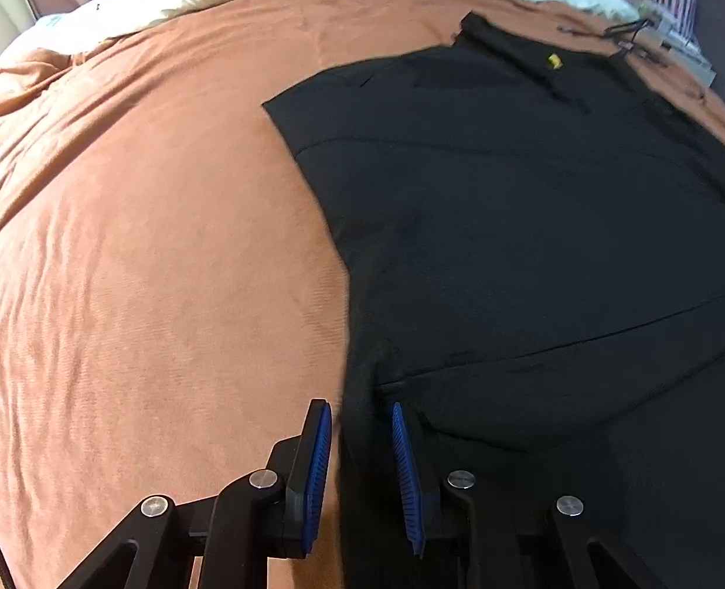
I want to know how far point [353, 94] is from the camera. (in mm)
It's 222 mm away.
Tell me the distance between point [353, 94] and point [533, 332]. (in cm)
Roughly 19.1 cm in a straight line.
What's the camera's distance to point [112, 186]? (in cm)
About 21.5 cm.
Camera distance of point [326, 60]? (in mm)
Around 289 mm.
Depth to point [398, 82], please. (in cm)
23.3 cm from the camera.
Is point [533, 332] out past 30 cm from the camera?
No.
